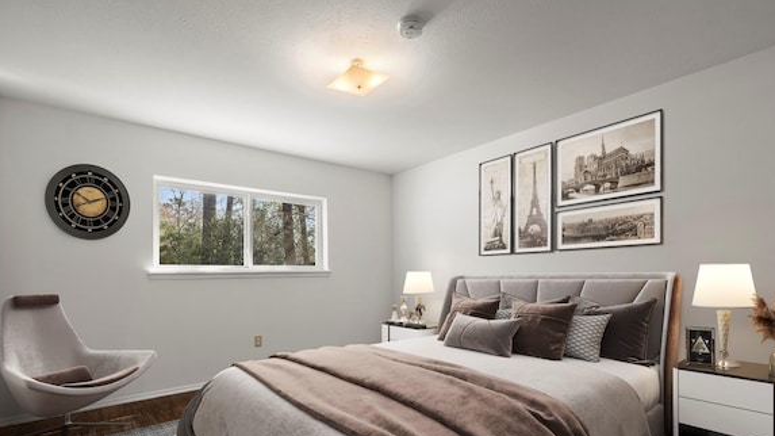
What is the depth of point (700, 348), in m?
2.529
